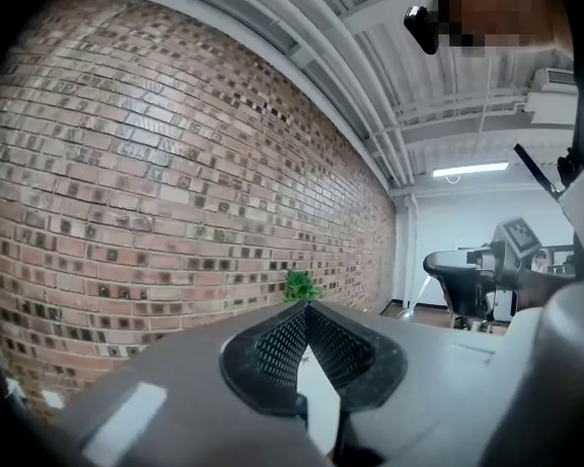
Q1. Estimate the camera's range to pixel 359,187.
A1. 1603mm

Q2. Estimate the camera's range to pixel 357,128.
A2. 1838mm

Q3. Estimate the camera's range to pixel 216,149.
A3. 587mm

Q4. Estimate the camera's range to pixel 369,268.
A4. 1820mm

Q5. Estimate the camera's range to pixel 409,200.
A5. 2614mm

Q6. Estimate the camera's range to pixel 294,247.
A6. 907mm

